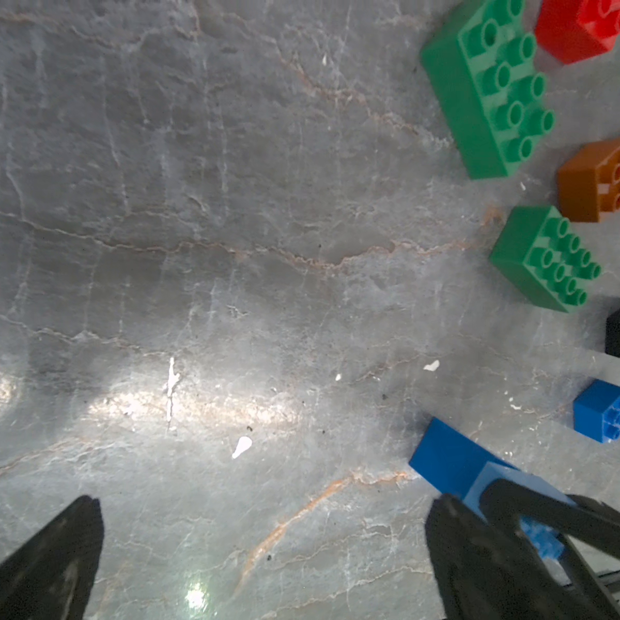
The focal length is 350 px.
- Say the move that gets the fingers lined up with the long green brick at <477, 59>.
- Right: 3.3 in, up: 4.3 in.
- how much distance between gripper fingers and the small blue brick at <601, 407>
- Roughly 12.1 in.
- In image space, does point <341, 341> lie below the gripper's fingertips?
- No.
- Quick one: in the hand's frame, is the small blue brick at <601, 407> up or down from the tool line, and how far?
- Down: 3.5 in.
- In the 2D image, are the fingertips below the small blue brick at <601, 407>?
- Yes.
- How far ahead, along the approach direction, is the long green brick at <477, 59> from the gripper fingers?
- Roughly 3.9 in.
